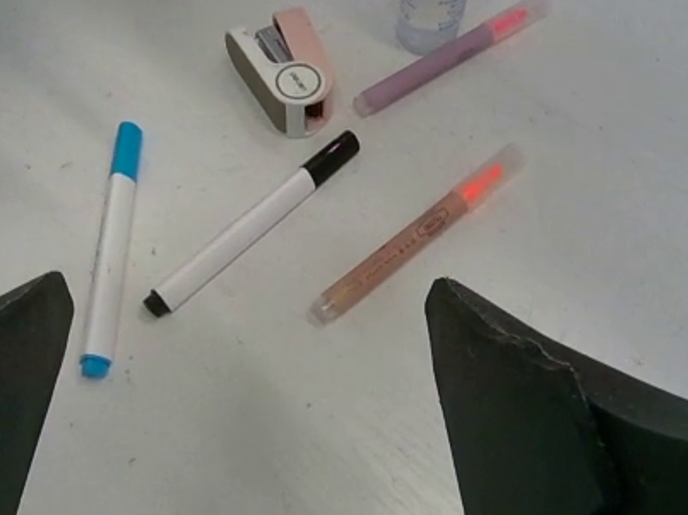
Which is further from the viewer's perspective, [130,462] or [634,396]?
[130,462]

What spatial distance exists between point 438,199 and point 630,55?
132 millimetres

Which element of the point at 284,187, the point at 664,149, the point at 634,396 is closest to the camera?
the point at 634,396

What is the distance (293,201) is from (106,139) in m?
0.101

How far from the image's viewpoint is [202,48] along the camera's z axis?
0.344 meters

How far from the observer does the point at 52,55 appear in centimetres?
34.0

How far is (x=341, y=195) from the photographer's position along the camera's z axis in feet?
1.015

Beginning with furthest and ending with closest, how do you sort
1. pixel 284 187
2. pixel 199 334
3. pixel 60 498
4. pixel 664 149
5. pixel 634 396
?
pixel 664 149, pixel 284 187, pixel 199 334, pixel 60 498, pixel 634 396

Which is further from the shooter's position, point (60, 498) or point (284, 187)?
point (284, 187)

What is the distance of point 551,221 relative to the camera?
0.307 meters

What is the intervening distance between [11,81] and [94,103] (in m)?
0.051

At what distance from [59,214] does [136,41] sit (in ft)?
0.354

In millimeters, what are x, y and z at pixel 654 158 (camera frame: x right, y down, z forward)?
(143, -46, 322)

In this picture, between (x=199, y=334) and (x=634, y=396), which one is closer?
(x=634, y=396)

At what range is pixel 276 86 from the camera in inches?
11.85

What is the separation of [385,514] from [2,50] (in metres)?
0.301

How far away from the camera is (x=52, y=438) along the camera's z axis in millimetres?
259

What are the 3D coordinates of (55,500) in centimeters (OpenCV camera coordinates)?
(-11.0, 9.3, 25.0)

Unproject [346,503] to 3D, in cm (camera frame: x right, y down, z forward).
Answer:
(0.0, 9.1, 25.5)

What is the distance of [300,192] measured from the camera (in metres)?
0.304

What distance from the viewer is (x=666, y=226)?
0.307 meters

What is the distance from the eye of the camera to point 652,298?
0.293m

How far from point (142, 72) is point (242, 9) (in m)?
0.066
